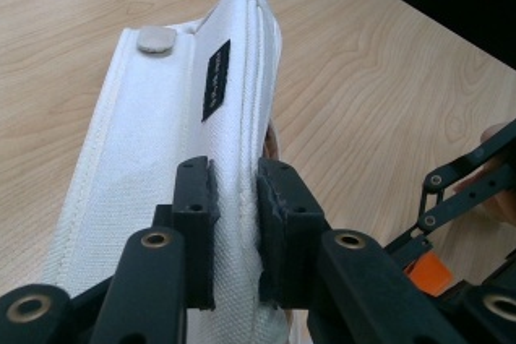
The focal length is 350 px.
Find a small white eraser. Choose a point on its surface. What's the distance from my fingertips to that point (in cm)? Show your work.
Where the fingertips would meet: at (242, 213), depth ~ 11.2 cm
Small white eraser: at (156, 36), depth ~ 23.7 cm
Forward = object depth - fingertip depth = 23.7 - 11.2 = 12.5 cm
Right of the fingertips ~ -4.6 cm
Down from the fingertips ~ -11.2 cm
Total distance = sqrt(forward**2 + right**2 + down**2) = sqrt(12.5**2 + (-4.6)**2 + (-11.2)**2) = 17.4 cm
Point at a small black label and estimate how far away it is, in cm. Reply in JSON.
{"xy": [219, 60], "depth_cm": 16.8}
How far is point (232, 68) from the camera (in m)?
0.154
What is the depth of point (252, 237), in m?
0.102
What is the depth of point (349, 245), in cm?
7.4
